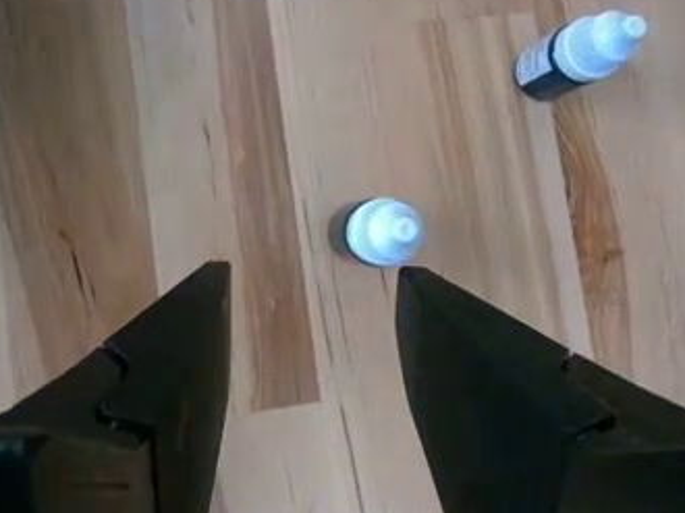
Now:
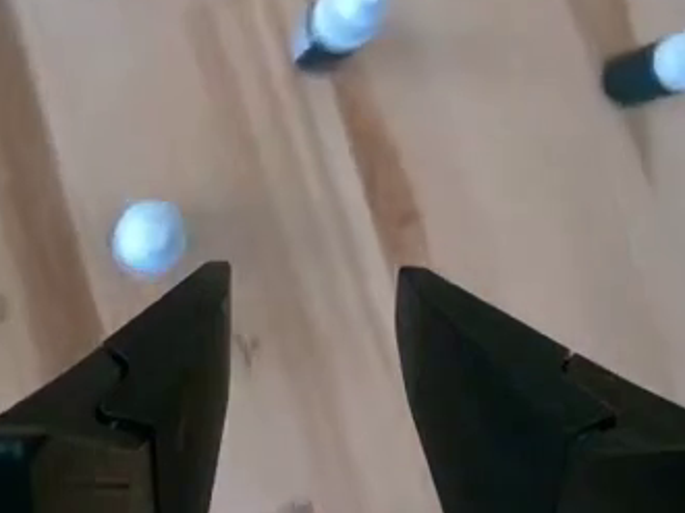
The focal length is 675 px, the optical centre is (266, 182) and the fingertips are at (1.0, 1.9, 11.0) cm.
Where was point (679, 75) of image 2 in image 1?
out of view
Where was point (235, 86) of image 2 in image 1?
[460, 102]
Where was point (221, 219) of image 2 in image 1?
[436, 228]
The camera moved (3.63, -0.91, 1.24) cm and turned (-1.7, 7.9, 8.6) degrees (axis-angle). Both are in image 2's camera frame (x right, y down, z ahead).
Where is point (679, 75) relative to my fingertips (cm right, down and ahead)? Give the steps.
In image 1: out of view, so can't triangulate
Estimated depth: about 20.7 cm
Right of the camera = (x - centre x) * depth / focal length = (679 - 266) * 20.7 / 675 = 12.7 cm
Down from the camera = (y - centre y) * depth / focal length = (75 - 182) * 20.7 / 675 = -3.3 cm
From the fingertips = (right, down, depth) - fingertips = (12.7, -3.3, 20.7) - (1.0, 1.9, 11.0) = (11.7, -5.2, 9.7) cm
If I closed now, would that point be between the fingertips? no
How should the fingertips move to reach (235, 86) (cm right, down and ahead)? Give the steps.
In image 1: (460, 102)
Lens distortion: small
Corrected for the turn = (460, 102) rotated by (1.7, -7.9, -8.6) degrees = (348, 64)
Disparity in x = 348 - 235 = 113 px
Pixels from centre = 348 - 266 = 82 px
Depth = (focal length * move right - pixels from centre * move ahead) / disparity = (675 * 3.63 - 82 * 1.24) / 113 = (2450.25 - 101.68) / 113 = 2348.57 / 113 = 20.8 cm
Right of the camera = (x - centre x) * depth / focal length = (235 - 266) * 20.8 / 675 = -1.0 cm
Down from the camera = (y - centre y) * depth / focal length = (86 - 182) * 20.8 / 675 = -3.0 cm
From the fingertips = (right, down, depth) - fingertips = (-1.0, -3.0, 20.8) - (1.0, 1.9, 11.0) = (-2.0, -4.9, 9.8) cm
If I closed now, would that point be between the fingertips? no
